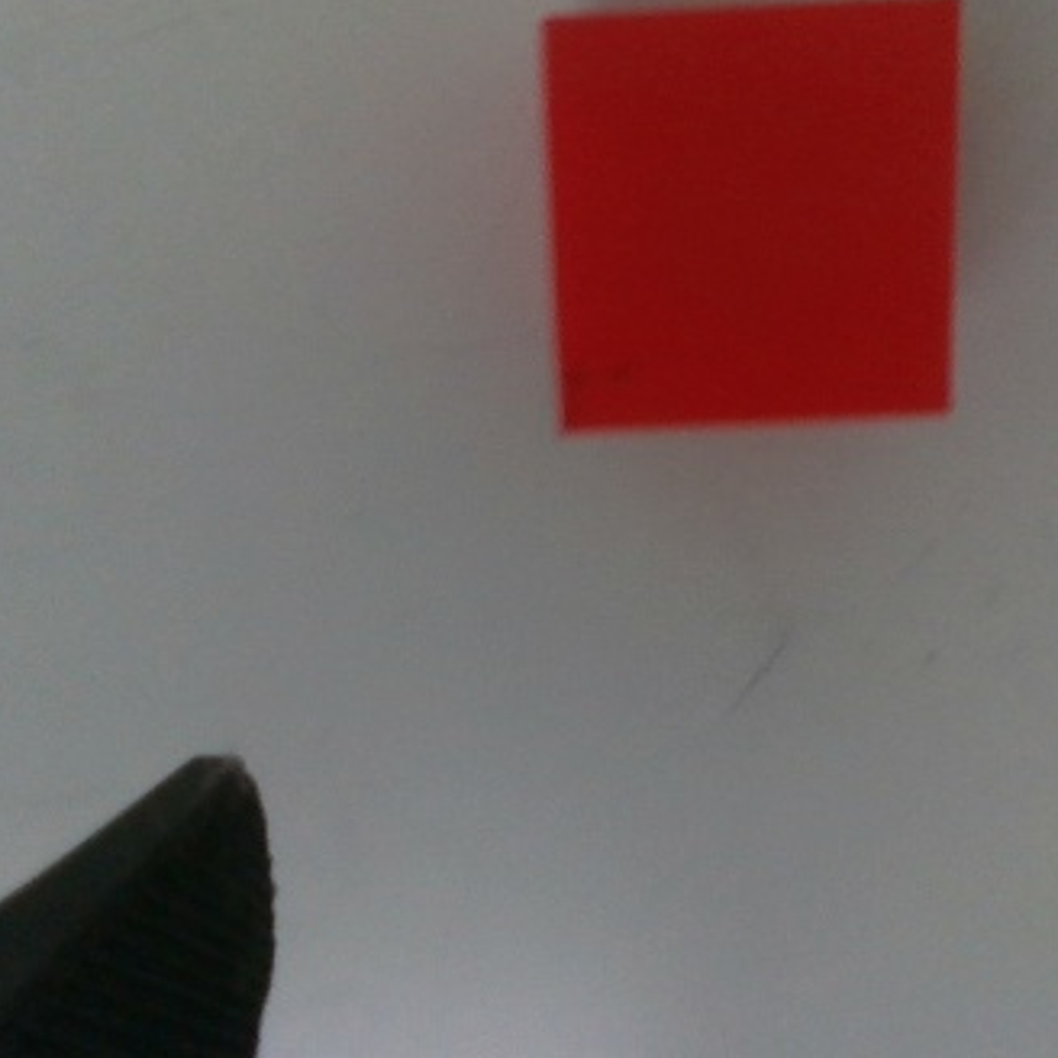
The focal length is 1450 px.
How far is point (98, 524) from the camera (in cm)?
23.3
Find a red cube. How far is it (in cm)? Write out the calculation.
Location: (753, 208)
Edge pixels: (749, 3), (768, 422)
Size in the image = √((768 − 749)² + (422 − 3)²) = 419 px
True size ≈ 4.9 cm
Distance from the camera = focal length × true size / size in the image = 1450 × 4.9 / 419 = 17.0 cm
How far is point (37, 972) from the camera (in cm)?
8.2
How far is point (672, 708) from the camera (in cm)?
23.9
